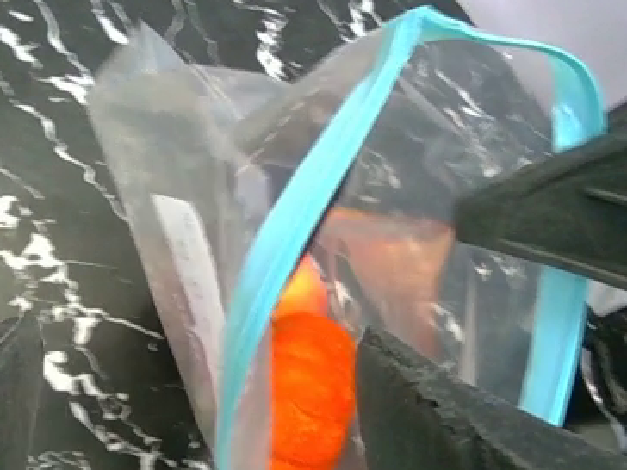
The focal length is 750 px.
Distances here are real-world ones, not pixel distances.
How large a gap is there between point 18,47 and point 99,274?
15.7 centimetres

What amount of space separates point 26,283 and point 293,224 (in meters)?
0.282

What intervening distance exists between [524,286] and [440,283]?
0.026 meters

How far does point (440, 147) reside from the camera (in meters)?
0.221

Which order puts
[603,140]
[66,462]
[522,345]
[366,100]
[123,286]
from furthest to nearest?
[123,286] → [66,462] → [522,345] → [603,140] → [366,100]

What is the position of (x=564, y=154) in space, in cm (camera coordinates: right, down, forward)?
(6.8, -2.2, 21.8)

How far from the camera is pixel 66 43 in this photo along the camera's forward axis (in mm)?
472

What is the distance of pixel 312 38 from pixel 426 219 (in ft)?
1.301

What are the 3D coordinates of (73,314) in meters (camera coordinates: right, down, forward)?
(-0.138, 0.045, 0.412)

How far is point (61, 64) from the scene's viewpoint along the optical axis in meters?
0.465

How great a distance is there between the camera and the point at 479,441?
0.088 m

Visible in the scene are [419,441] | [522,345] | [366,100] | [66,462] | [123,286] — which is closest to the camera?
[419,441]

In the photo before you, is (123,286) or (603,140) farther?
(123,286)

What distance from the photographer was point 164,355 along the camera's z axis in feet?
1.423

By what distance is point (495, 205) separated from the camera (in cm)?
22.2

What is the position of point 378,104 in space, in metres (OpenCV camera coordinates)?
(0.014, -0.031, 0.178)

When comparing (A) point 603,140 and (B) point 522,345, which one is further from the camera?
(B) point 522,345

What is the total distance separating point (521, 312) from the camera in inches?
9.64

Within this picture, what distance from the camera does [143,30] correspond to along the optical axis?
49.1cm

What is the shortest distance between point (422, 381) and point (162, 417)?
0.338 m

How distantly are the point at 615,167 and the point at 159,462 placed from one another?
297 mm

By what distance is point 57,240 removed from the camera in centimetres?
42.2

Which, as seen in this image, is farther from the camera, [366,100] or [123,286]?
[123,286]
